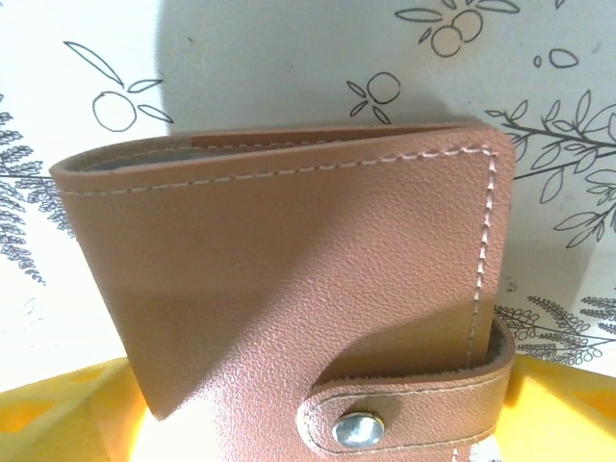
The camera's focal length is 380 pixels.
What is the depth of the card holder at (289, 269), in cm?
6.5
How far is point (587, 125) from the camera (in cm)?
6.9
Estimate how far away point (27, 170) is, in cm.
8.0
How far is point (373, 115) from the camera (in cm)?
7.1
